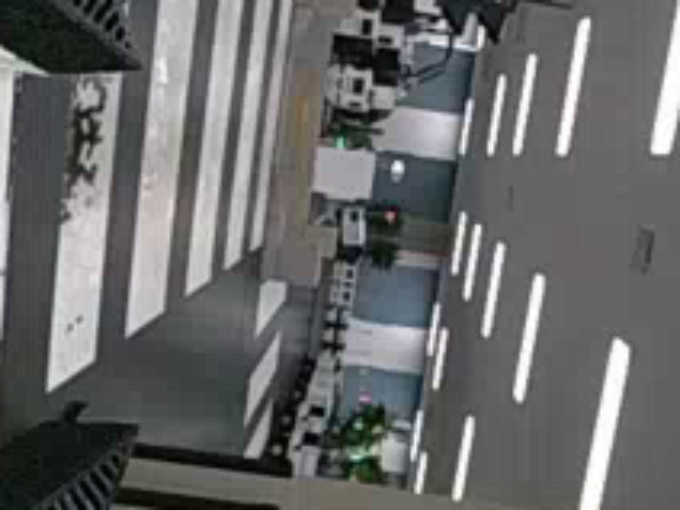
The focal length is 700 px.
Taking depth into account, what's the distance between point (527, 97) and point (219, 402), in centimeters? About 517 cm
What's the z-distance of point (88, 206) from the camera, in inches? About 106 in
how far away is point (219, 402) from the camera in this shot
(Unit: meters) About 5.79 m
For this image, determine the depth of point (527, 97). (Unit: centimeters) About 830 cm
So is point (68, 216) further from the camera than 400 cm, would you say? No
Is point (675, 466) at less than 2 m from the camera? No
